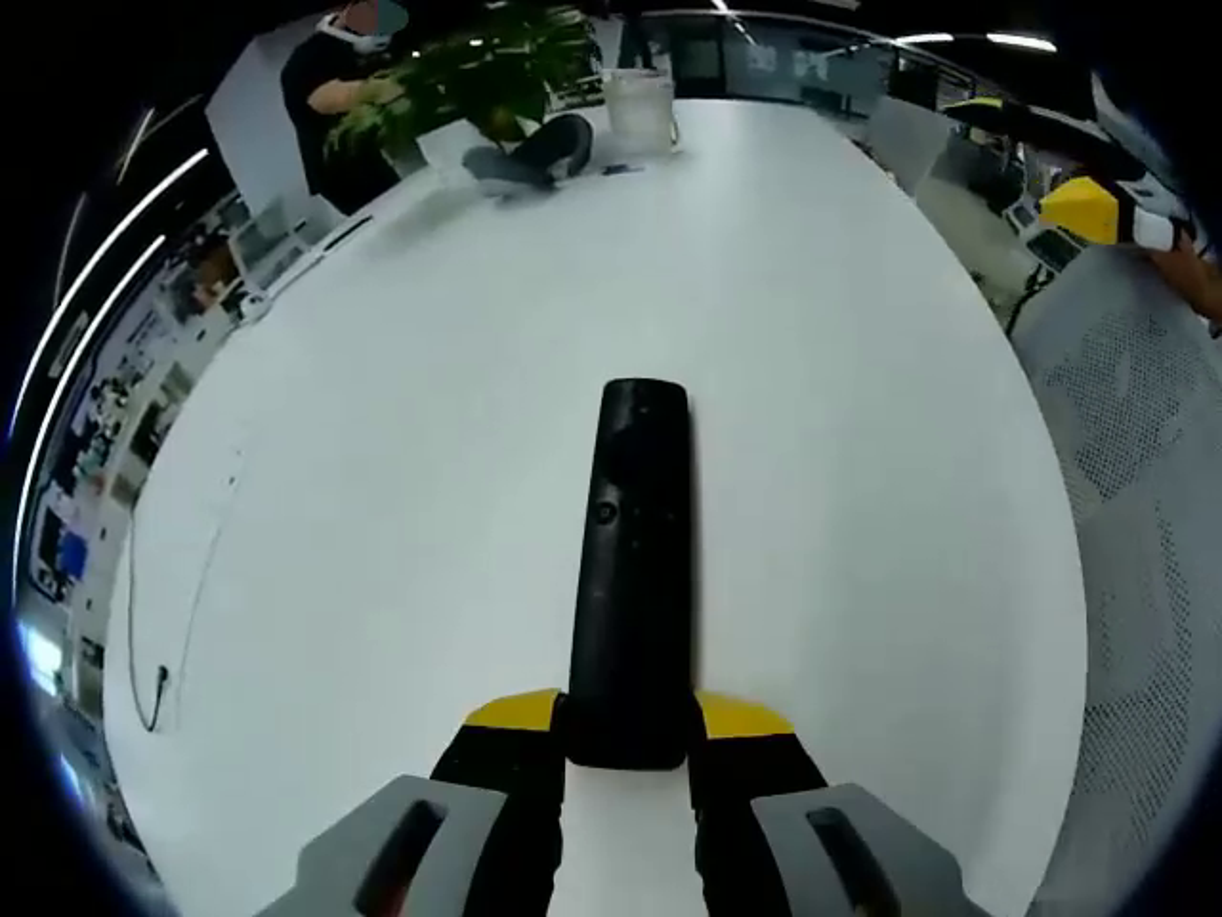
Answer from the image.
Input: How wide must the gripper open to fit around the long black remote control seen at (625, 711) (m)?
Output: My estimate is 0.035 m.
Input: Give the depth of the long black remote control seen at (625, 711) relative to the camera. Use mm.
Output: Somewhere near 101 mm.
